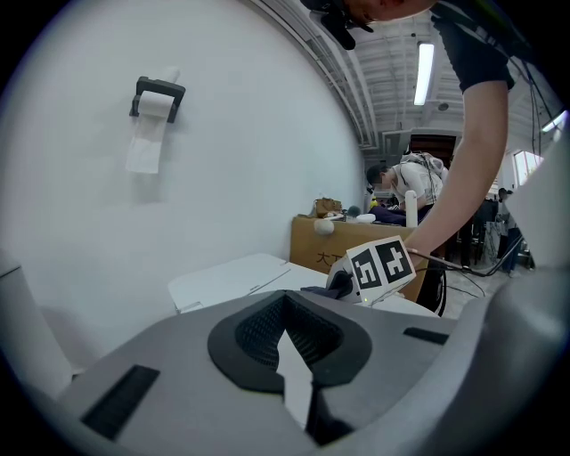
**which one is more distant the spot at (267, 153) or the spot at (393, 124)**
I'd go with the spot at (393, 124).

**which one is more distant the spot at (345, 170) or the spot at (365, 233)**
I'd go with the spot at (345, 170).

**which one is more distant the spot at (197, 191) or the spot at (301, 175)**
I'd go with the spot at (301, 175).

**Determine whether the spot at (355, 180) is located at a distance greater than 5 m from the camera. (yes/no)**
No

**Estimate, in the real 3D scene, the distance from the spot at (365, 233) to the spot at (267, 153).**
Around 0.680 m.

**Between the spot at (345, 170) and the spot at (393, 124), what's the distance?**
2.235 m or so.

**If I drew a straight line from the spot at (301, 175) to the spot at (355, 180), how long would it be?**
It comes to 2.002 m.

